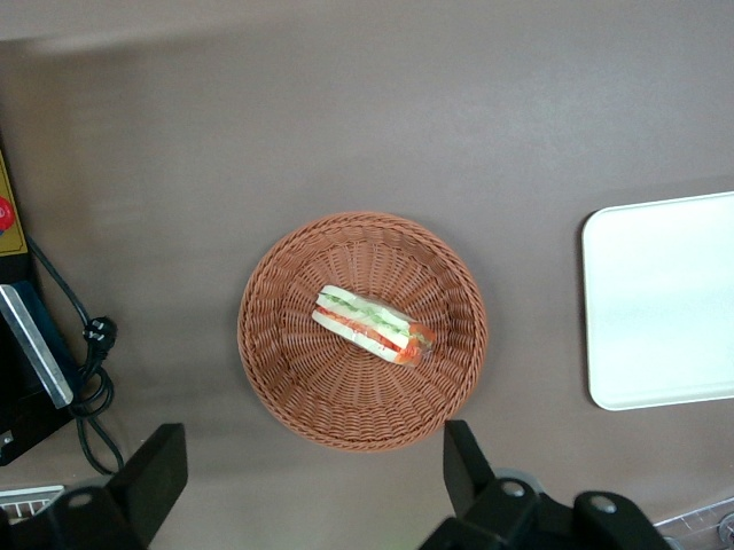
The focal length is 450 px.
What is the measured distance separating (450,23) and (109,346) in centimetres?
58.7

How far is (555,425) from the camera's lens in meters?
0.595

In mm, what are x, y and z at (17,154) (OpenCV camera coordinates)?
(-441, -159, 554)

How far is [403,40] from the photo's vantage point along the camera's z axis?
51.8cm

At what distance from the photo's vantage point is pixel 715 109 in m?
0.520

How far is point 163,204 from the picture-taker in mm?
559

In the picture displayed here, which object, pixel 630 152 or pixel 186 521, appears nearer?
pixel 630 152

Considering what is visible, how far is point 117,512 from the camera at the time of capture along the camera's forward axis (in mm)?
102

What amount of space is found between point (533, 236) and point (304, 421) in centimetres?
36.6

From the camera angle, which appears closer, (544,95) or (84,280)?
(544,95)

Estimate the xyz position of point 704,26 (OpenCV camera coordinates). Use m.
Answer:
(0.380, -0.289, 0.506)

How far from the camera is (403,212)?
552mm

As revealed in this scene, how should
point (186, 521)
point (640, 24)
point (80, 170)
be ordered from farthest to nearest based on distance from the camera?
1. point (186, 521)
2. point (80, 170)
3. point (640, 24)

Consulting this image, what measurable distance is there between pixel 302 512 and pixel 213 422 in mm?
181

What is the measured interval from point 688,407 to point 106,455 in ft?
2.622

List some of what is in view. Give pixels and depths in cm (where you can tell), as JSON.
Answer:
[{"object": "sandwich", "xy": [374, 324], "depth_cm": 47.0}, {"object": "cable", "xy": [92, 350]}, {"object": "basket", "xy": [301, 389], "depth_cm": 57.6}]

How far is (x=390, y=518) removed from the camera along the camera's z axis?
24.68 inches

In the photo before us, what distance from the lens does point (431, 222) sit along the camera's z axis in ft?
1.814
